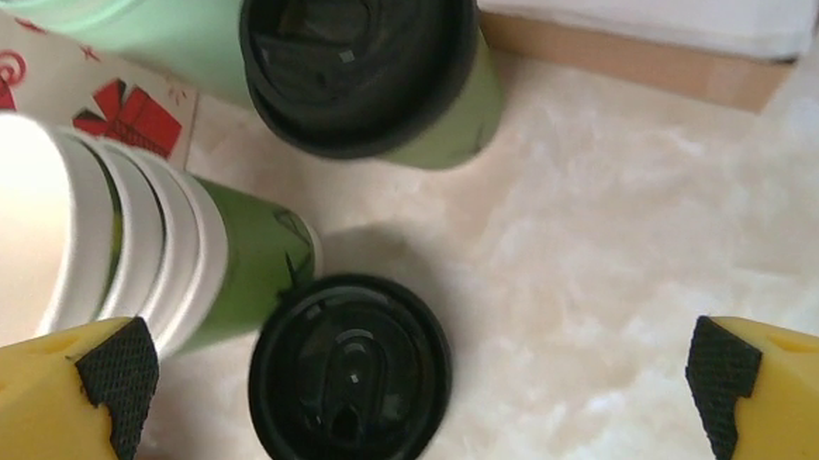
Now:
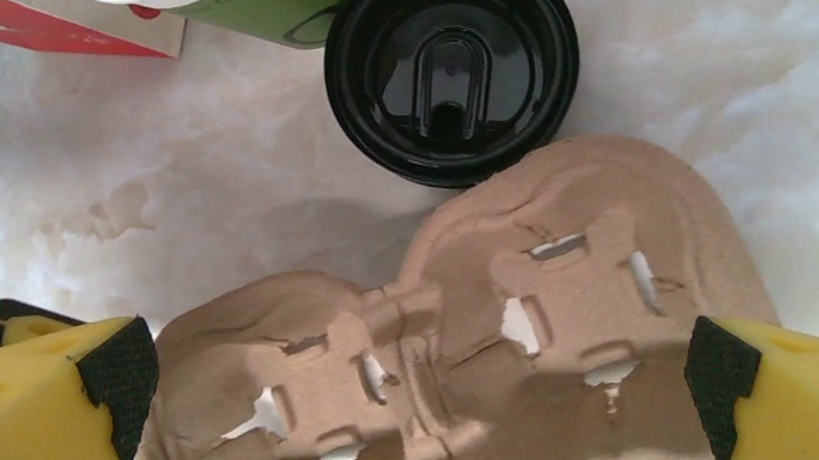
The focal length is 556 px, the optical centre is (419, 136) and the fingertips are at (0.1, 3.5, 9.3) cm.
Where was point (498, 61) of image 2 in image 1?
[392, 368]
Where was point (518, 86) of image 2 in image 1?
[406, 395]
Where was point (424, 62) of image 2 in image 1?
[331, 368]
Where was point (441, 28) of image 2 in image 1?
[347, 335]
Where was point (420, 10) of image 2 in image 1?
[330, 322]
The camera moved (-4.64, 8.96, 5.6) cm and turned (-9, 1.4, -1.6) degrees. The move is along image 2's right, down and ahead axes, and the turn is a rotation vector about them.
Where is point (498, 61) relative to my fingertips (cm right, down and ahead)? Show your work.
Match in image 1: (392, 368)
Lens distortion: small
Corrected for the turn = (392, 368) rotated by (9, -1.4, 1.6) degrees = (375, 270)
Parallax in y = 270 - 61 = 209 px
Pixels from centre = 270 - 136 = 134 px
Depth = (focal length * move down - pixels from centre * move ahead) / parallax = (556 * 8.96 - 134 * 5.6) / 209 = (4981.76 - 750.4) / 209 = 4231.36 / 209 = 20.2 cm
Right of the camera = (x - centre x) * depth / focal length = (498 - 419) * 20.2 / 556 = 2.9 cm
Down from the camera = (y - centre y) * depth / focal length = (61 - 136) * 20.2 / 556 = -2.7 cm
From the fingertips = (right, down, depth) - fingertips = (2.9, -2.7, 20.2) - (0.1, 3.5, 9.3) = (2.8, -6.2, 10.9) cm
If I closed now, would that point be between the fingertips? no
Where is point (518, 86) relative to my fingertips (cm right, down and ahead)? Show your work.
Match in image 1: (406, 395)
Lens distortion: small
Corrected for the turn = (406, 395) rotated by (9, -1.4, 1.6) degrees = (388, 295)
Parallax in y = 295 - 86 = 209 px
Pixels from centre = 295 - 136 = 159 px
Depth = (focal length * move down - pixels from centre * move ahead) / parallax = (556 * 8.96 - 159 * 5.6) / 209 = (4981.76 - 890.4) / 209 = 4091.36 / 209 = 19.6 cm
Right of the camera = (x - centre x) * depth / focal length = (518 - 419) * 19.6 / 556 = 3.5 cm
Down from the camera = (y - centre y) * depth / focal length = (86 - 136) * 19.6 / 556 = -1.8 cm
From the fingertips = (right, down, depth) - fingertips = (3.5, -1.8, 19.6) - (0.1, 3.5, 9.3) = (3.4, -5.3, 10.3) cm
If I closed now, would that point be between the fingertips? no
